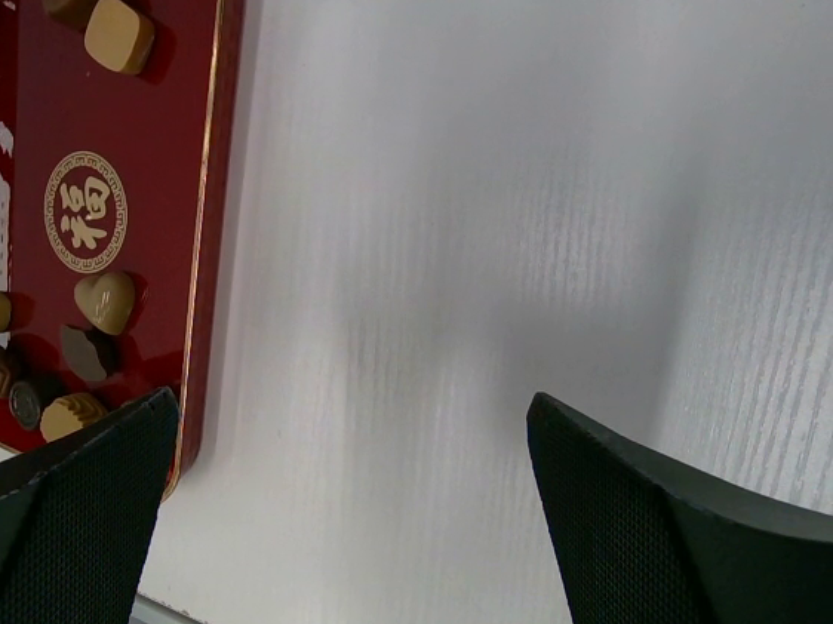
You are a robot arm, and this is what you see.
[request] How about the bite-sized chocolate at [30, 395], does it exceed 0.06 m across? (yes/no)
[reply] no
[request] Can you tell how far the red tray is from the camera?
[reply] 0.271 m
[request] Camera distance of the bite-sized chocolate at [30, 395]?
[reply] 0.273 m
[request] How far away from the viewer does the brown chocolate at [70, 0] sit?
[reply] 0.235 m
